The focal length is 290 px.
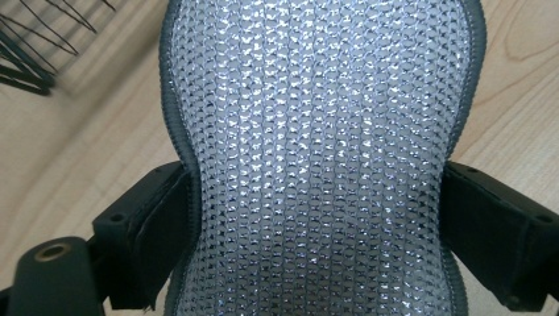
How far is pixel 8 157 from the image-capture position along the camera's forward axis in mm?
144

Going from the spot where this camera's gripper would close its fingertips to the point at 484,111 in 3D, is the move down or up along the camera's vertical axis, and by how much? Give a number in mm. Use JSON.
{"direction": "up", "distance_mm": 28}

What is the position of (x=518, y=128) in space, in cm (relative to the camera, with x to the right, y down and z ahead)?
(10.5, -1.3, 12.4)

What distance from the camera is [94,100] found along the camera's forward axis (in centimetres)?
14.1

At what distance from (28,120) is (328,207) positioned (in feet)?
0.520

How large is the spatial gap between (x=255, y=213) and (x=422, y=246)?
4.8 centimetres

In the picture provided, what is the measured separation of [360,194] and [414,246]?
0.88 inches

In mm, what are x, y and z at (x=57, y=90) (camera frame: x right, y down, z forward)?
(-112, -34, 142)

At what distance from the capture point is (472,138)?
12.5cm

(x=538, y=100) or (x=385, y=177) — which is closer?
(x=385, y=177)

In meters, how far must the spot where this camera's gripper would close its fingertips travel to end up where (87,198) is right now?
0.107

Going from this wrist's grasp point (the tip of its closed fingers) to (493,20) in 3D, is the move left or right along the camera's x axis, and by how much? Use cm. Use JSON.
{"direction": "right", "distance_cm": 8.7}

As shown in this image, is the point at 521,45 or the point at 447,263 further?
the point at 521,45

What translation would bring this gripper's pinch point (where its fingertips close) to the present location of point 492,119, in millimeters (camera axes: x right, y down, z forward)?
(84, -25, 12)

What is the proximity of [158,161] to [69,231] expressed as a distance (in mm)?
57

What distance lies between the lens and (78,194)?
0.139 m

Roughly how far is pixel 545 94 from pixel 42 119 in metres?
0.236

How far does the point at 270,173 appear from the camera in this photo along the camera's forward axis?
0.255 feet

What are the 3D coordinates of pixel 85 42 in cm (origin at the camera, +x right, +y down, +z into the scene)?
(-9.8, -5.8, 14.3)

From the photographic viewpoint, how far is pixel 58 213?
0.140 meters

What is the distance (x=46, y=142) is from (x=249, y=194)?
0.127m

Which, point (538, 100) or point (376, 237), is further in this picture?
point (538, 100)

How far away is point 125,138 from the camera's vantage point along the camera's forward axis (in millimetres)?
139

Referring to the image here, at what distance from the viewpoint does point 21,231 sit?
142mm

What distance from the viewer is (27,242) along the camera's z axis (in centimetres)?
14.2
